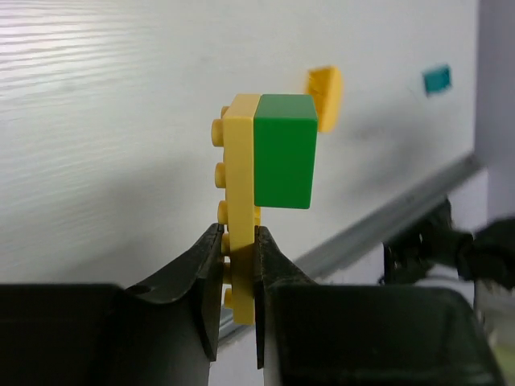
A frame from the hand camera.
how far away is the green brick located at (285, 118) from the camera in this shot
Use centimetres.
9.5 centimetres
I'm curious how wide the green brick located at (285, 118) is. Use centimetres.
1.9 centimetres
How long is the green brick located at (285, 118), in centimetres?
4.1 centimetres
